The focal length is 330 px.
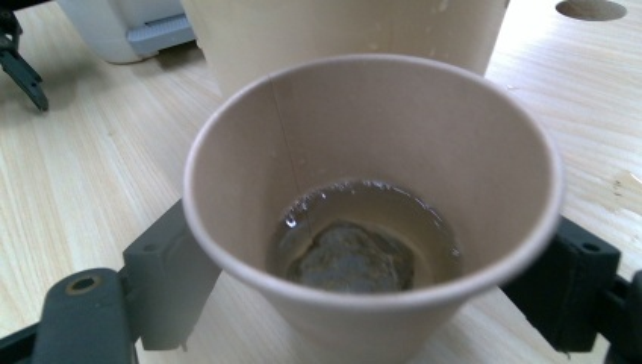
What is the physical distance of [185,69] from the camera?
277 millimetres

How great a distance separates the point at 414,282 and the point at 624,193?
125 millimetres

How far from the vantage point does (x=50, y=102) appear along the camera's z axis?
0.261 m

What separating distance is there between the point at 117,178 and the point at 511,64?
10.61 inches

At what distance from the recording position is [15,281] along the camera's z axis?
0.492ft

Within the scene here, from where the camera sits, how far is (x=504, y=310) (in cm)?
12.1

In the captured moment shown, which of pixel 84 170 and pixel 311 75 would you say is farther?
pixel 84 170

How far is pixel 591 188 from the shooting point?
153 millimetres

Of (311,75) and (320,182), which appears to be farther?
(320,182)

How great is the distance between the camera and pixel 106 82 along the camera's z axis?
0.274 m

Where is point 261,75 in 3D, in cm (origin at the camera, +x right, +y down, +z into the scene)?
(-2.2, -4.0, 12.1)

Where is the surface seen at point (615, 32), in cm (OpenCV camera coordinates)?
(22.3, -11.3, 24.7)

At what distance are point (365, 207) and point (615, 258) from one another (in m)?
0.068

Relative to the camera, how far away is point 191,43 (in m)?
0.310

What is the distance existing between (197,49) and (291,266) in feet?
0.866

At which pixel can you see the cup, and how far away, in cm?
[362, 152], 11.3 cm

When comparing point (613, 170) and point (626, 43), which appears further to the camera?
point (626, 43)

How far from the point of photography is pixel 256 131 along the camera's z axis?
0.093 metres
